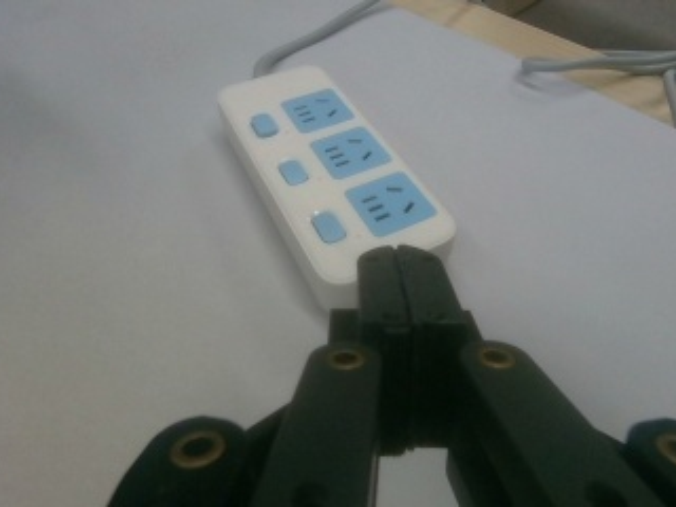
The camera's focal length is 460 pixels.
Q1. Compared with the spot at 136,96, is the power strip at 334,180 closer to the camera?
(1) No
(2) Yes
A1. (2)

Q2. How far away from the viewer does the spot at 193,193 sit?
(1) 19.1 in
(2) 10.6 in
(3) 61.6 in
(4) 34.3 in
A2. (2)

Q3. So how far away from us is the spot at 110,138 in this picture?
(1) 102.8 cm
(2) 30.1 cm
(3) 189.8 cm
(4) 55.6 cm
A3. (2)

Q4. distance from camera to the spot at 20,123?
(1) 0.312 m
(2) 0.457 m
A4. (1)

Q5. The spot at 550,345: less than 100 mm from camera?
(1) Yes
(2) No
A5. (2)

